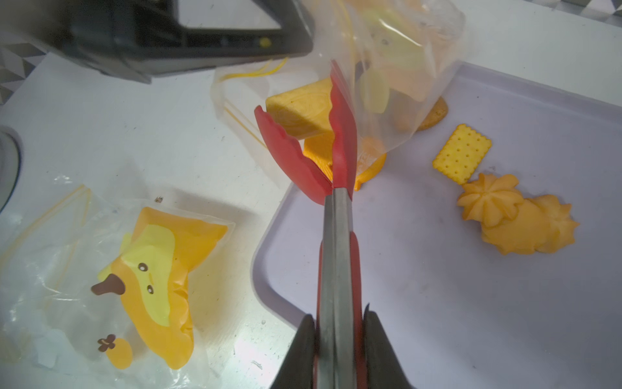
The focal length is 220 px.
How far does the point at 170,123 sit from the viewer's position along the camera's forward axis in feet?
0.874

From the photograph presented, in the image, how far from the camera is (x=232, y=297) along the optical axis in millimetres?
202

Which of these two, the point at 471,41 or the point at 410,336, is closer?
the point at 410,336

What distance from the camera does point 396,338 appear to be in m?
0.176

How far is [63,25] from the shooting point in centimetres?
6.9

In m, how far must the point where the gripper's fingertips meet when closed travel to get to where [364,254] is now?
0.106

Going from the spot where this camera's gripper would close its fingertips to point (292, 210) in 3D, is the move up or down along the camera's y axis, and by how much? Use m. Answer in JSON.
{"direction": "up", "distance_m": 0.042}

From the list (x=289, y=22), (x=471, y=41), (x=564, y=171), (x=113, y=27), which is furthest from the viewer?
(x=471, y=41)

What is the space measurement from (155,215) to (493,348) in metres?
0.295

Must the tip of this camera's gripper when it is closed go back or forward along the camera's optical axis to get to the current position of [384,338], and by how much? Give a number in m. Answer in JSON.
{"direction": "back", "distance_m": 0.018}

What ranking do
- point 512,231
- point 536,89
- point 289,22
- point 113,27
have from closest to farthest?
point 113,27, point 289,22, point 512,231, point 536,89

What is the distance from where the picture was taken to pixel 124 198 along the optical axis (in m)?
0.247

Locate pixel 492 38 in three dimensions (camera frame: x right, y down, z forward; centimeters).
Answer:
(18.4, -16.4, 23.5)

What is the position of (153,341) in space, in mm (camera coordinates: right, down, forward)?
(-132, 102, 170)

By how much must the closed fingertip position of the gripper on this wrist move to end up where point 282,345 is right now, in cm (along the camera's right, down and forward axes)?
(-3.8, 6.4, 9.2)

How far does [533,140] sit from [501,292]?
0.434 ft

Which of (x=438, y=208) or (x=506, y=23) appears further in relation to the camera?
(x=506, y=23)

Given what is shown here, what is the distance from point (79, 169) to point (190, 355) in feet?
0.874

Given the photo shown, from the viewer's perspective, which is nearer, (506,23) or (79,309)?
(79,309)

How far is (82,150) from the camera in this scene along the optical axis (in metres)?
0.276

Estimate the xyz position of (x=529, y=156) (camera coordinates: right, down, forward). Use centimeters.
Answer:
(18.7, -3.8, 19.6)

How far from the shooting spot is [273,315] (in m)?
0.194

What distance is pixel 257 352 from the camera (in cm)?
18.8

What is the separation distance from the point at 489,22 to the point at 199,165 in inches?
13.99

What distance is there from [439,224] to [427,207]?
1.7 centimetres

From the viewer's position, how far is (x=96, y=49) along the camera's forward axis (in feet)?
0.236

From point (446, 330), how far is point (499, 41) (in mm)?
276
